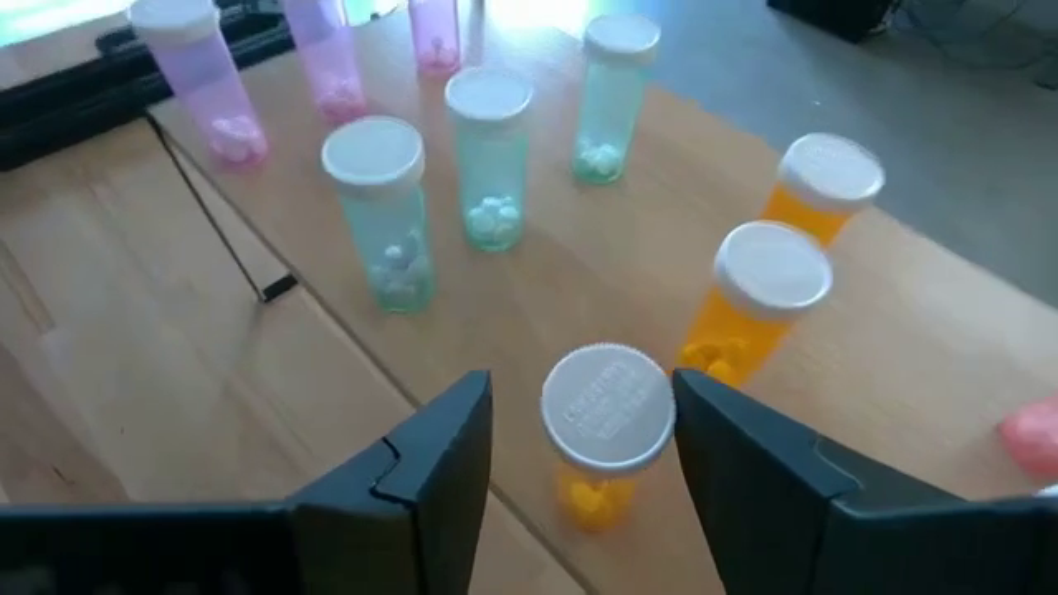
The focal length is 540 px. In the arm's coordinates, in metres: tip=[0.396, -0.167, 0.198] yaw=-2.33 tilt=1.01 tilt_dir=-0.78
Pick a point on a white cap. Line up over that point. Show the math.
White cap: pixel (607, 404)
Going straight down, the gripper lands at: (591, 388)
Offset right in the picture ~ 0.001 m
Offset up in the picture ~ -0.007 m
Picture right, in the arm's axes = (cos(yaw), sin(yaw)) = (cos(-2.33), sin(-2.33)) = (-0.688, -0.725)
Picture up, in the arm's axes = (-sin(yaw), cos(yaw)) = (0.725, -0.688)
Move = offset right * picture right + offset up * picture up = 0.001 * (-0.688, -0.725) + (-0.007) * (0.725, -0.688) = (-0.006, 0.004) m
New position = tip + move = (0.396, -0.167) + (-0.006, 0.004) = (0.390, -0.163) m
Length of the move = sqrt((-0.006)**2 + 0.004**2) = 0.007 m
Lined up before the move (within 0.02 m)? 0.007 < 0.02, so yes
